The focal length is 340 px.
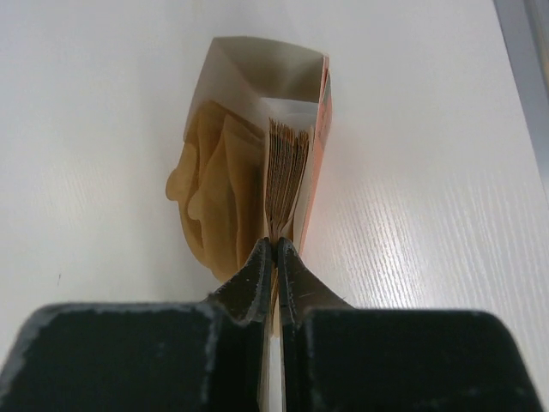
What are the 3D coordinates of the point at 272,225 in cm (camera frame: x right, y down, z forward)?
(-0.3, 0.8, 15.8)

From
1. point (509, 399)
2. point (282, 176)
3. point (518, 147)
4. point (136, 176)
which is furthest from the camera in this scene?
point (136, 176)

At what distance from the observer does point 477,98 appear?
0.831 ft

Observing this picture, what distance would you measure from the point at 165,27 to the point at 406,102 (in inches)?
8.19

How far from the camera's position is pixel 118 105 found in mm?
288

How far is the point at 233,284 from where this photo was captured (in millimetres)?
92

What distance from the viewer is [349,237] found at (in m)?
0.268

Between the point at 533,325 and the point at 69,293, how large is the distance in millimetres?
386

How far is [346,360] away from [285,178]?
0.442 feet

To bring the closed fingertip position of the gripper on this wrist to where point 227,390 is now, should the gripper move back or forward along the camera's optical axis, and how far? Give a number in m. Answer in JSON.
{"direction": "back", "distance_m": 0.109}

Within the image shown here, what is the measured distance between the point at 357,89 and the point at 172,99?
15.2 centimetres

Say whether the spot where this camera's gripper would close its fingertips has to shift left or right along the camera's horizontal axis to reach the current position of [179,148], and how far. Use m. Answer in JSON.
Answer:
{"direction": "left", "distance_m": 0.082}

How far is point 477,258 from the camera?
25.7 centimetres

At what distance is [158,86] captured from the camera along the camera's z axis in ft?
0.929

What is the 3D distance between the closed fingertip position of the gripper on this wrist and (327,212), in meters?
0.127

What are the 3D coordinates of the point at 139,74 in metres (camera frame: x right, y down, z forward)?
(-0.119, -0.114, 0.285)

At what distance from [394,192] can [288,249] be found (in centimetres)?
16.4

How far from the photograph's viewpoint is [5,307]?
30.8cm

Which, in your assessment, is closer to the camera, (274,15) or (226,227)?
(226,227)

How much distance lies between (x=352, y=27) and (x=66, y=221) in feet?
0.966

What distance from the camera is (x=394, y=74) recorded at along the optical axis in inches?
10.23

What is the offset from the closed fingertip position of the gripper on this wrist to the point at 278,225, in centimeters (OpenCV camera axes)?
(0.1, -0.9, 0.8)

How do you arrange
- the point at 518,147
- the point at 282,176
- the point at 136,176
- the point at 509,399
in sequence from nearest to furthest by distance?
the point at 509,399 → the point at 282,176 → the point at 518,147 → the point at 136,176

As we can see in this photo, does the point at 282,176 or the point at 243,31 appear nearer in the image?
the point at 282,176

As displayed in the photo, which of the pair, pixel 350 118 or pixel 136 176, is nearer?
pixel 350 118

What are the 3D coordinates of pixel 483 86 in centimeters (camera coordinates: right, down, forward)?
(15.6, -9.3, 25.3)

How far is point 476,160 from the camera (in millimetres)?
255
